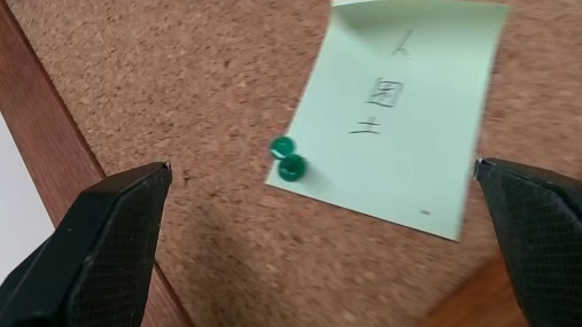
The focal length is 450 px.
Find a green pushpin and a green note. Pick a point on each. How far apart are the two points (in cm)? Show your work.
Green pushpin: at (291, 168), depth ≈ 12.2 cm
Green note: at (385, 123), depth ≈ 13.0 cm
Difference in the image plane ≈ 3.0 cm
Depth difference = 13.0 − 12.2 = 0.8 cm
Distance = √(difference in the image plane² + depth difference²) = √(3.0² + 0.8²) = 3.1 cm
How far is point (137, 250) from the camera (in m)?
0.082
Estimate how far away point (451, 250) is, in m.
0.111
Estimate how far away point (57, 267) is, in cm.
6.2
